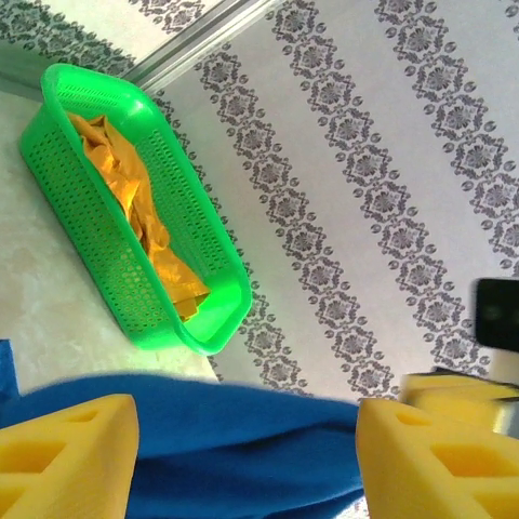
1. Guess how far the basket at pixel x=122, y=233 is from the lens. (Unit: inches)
Looks like 17.5 inches.
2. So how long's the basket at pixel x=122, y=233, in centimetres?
Around 36.6 centimetres, longest side.
